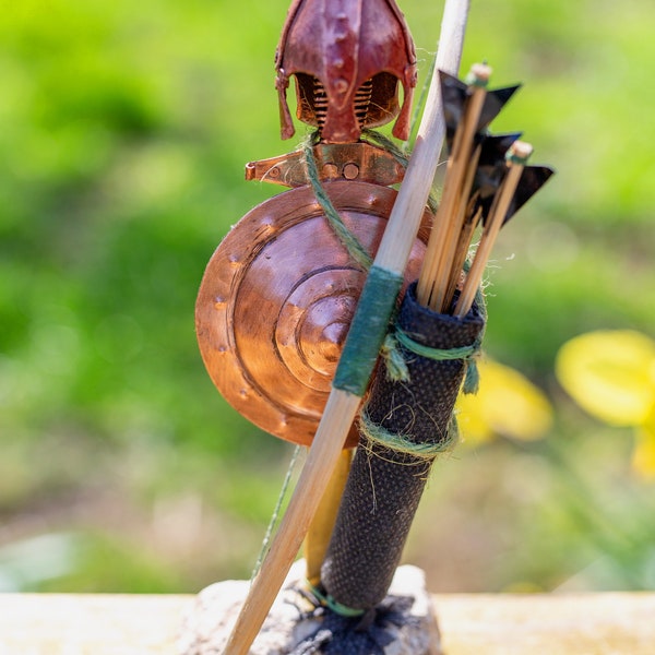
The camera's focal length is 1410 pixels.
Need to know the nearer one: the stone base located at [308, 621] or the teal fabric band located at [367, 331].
teal fabric band
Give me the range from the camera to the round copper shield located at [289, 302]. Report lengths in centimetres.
25.8
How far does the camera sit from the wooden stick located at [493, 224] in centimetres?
23.6
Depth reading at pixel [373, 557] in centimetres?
27.1
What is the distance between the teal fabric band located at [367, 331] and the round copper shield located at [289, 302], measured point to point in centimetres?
1.8
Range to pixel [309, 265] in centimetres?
25.9
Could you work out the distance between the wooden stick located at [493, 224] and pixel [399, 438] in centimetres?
4.3
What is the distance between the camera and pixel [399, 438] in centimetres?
25.2
